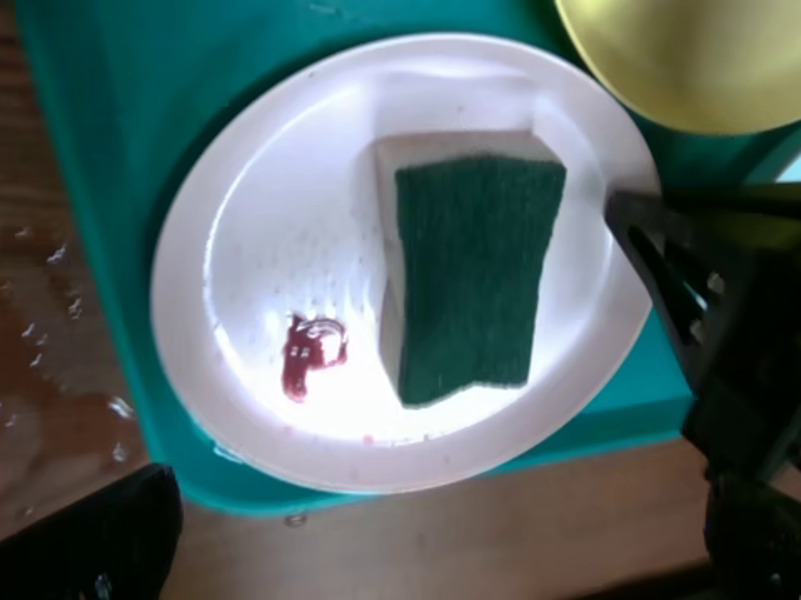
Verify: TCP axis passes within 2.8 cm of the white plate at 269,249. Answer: nope
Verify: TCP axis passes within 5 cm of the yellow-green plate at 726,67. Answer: nope
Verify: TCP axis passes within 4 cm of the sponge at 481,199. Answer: yep
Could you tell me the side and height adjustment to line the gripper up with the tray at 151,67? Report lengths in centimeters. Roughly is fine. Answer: left by 8 cm, up by 6 cm
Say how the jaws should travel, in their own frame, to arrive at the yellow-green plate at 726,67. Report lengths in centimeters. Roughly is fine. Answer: right by 11 cm, up by 6 cm, forward by 15 cm
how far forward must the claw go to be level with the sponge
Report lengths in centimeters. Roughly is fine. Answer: 9 cm
